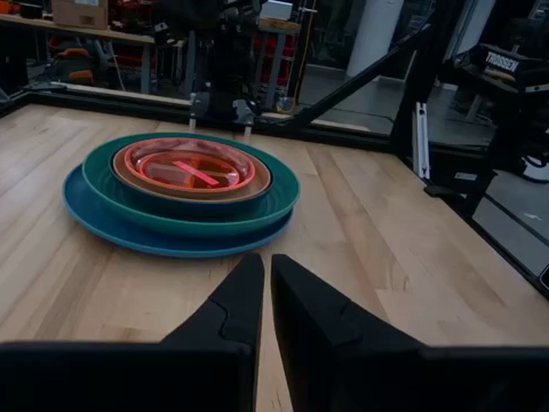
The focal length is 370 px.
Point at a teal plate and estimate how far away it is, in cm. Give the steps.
Pixel: (281, 188)
Endpoints: (86, 180), (299, 190)
Apparent size = sqrt((299 - 86)^2 + (190 - 180)^2) = 213 px
Actual size ≈ 23.5 cm
Depth = focal length * actual size / apparent size = 370 * 23.5 / 213 = 40.8 cm
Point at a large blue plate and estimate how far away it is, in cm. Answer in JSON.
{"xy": [116, 218], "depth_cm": 36.1}
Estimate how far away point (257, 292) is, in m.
0.078
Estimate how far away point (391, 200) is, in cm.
57.2
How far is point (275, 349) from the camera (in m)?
0.283
